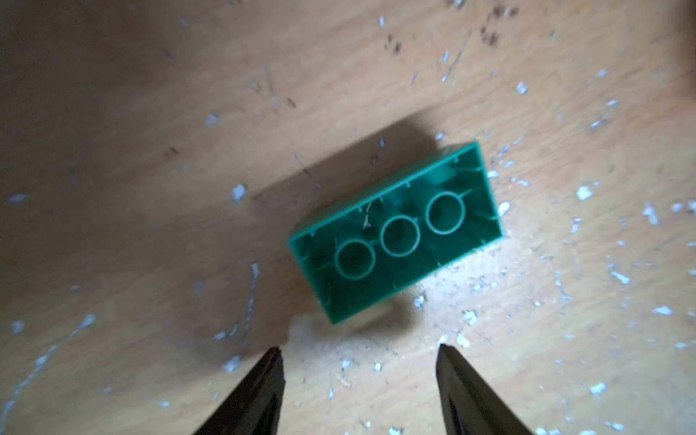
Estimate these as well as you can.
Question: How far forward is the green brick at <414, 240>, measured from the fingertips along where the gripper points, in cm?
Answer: 0.6 cm

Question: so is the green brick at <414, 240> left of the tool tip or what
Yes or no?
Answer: No

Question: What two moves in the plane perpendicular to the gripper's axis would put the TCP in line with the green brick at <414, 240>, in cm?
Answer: Right 1.9 cm; up 4.6 cm

